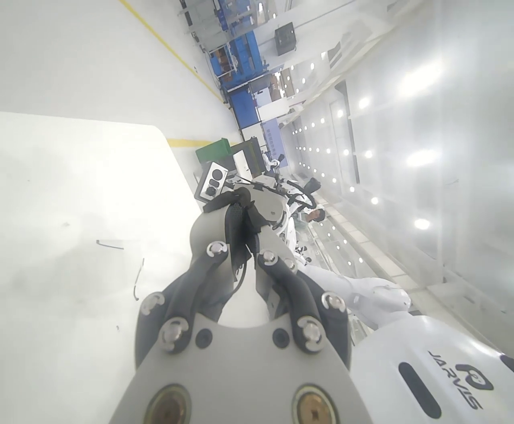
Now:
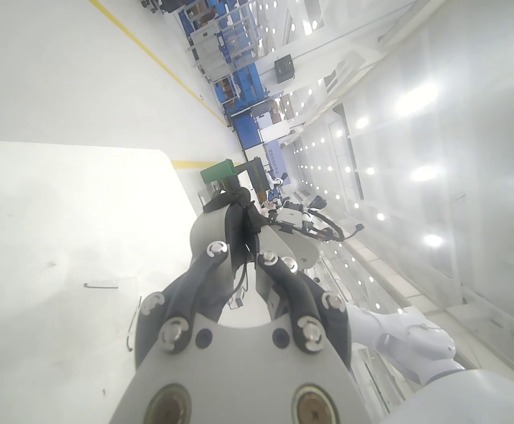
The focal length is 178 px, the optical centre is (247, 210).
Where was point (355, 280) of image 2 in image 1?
[346, 261]
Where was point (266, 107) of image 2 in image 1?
[265, 82]
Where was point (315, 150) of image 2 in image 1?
[314, 131]
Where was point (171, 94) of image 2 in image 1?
[164, 65]
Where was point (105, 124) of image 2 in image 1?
[96, 97]
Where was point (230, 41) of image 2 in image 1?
[227, 4]
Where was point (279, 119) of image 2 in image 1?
[279, 96]
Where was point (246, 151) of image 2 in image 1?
[243, 130]
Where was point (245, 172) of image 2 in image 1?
[241, 152]
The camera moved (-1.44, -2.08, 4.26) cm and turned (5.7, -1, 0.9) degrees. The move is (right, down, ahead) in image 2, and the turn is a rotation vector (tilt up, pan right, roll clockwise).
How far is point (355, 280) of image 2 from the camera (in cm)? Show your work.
Same point in image 1: (346, 261)
Lens distortion: small
Without the rotation = (346, 261) rotated by (-5.7, 1, -0.9) degrees = (355, 280)
Shift in x = 355 - 355 = 0 px, too small to triangulate
Estimated depth ≈ 626.0 cm
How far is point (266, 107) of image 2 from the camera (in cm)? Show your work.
Same point in image 1: (265, 82)
Lens distortion: small
Without the rotation = (265, 82) rotated by (-5.7, 1, -0.9) degrees = (265, 107)
Shift in x = 265 - 266 = -1 px, too small to triangulate
Estimated depth ≈ 583.2 cm
